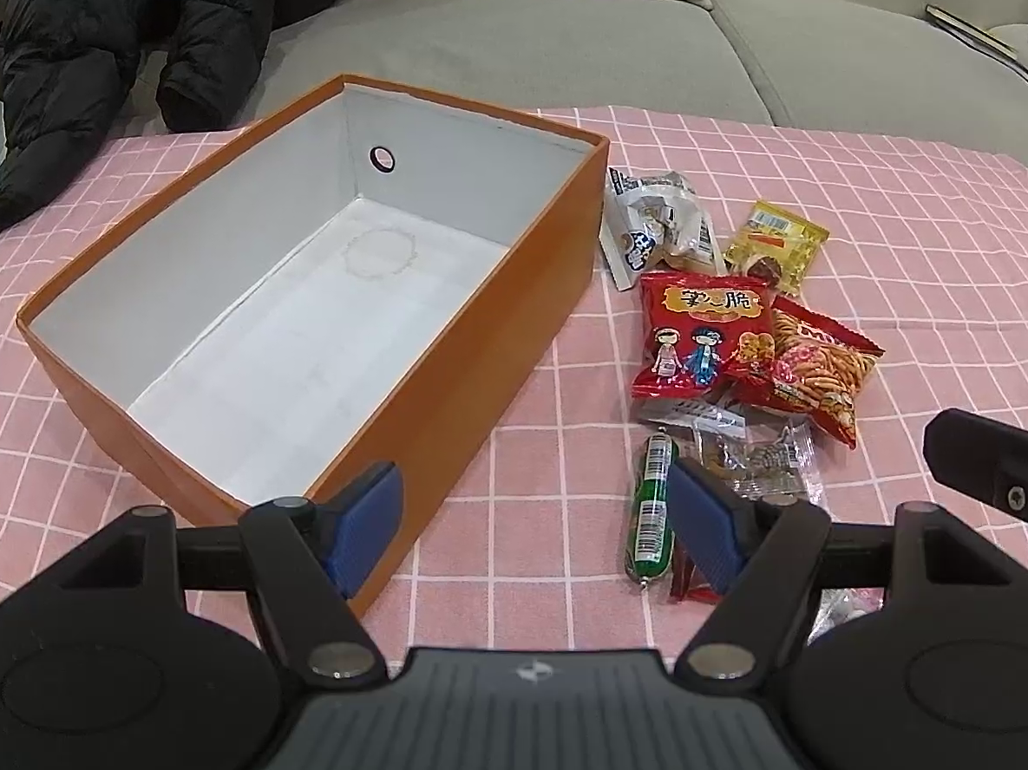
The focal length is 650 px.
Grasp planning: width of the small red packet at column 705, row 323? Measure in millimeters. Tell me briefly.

About 78 mm.

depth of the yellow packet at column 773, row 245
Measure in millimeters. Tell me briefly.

Close to 447 mm.

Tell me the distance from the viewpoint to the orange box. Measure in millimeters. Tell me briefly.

450 mm.

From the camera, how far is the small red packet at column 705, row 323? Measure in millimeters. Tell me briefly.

Close to 389 mm.

